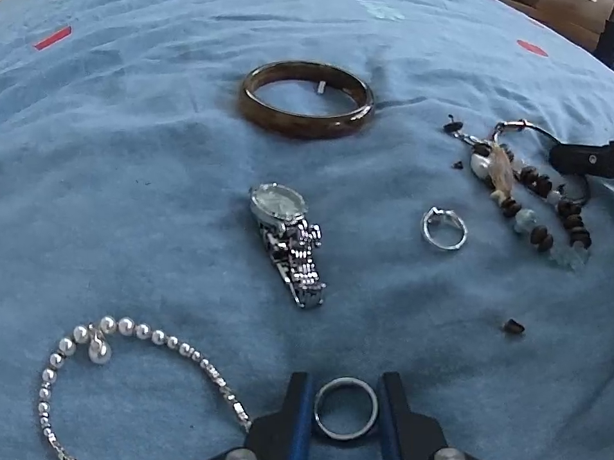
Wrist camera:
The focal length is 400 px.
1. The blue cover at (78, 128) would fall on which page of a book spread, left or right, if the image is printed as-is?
Left
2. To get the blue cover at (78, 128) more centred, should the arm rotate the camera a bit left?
Yes
